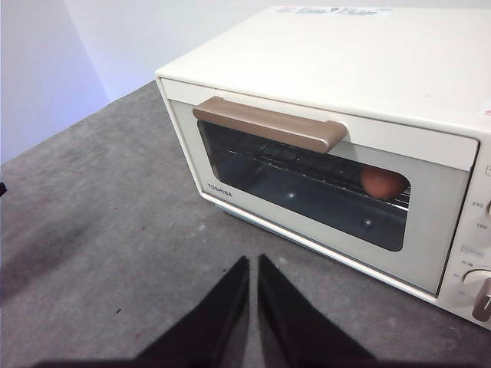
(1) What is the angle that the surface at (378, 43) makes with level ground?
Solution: 1°.
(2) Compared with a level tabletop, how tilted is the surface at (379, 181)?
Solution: 87°.
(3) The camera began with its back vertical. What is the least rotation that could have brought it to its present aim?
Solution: 39°.
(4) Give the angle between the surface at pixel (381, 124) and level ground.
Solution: 89°.
